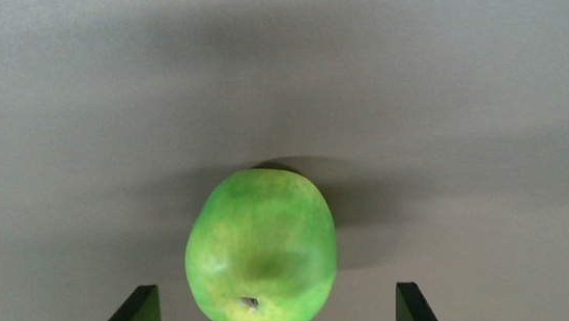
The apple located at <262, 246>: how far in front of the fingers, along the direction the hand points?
1.6 cm
